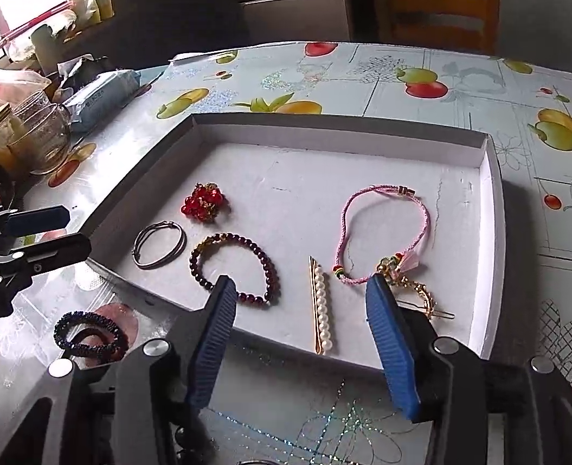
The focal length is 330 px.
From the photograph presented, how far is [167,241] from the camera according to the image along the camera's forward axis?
26.7 centimetres

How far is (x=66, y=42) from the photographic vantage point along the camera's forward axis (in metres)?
0.715

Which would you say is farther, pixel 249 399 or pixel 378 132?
pixel 378 132

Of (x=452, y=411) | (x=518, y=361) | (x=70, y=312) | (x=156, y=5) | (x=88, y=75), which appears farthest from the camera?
(x=156, y=5)

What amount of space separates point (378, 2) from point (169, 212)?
3.260ft

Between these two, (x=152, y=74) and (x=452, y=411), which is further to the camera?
(x=152, y=74)

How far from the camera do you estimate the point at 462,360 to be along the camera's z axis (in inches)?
2.77

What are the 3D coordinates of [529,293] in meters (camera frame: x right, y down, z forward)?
(0.155, 0.043, 0.169)

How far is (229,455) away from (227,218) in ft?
0.586

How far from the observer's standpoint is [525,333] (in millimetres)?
154

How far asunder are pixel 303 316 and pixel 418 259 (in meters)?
0.081

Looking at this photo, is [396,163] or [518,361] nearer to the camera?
[518,361]

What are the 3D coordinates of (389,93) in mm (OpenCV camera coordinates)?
(121, -162, 355)

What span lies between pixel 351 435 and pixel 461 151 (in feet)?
0.727

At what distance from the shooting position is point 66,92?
51.7 cm

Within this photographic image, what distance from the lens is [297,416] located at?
0.161 m

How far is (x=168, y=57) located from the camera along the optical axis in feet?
3.649

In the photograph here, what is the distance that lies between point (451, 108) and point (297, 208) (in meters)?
0.211

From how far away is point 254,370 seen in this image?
0.607ft

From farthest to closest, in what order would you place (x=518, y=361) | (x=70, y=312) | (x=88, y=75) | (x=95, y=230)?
(x=88, y=75) → (x=95, y=230) → (x=70, y=312) → (x=518, y=361)

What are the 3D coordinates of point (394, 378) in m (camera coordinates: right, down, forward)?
(0.028, 0.039, 0.079)

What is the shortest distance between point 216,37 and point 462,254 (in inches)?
59.56

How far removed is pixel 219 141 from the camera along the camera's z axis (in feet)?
1.138
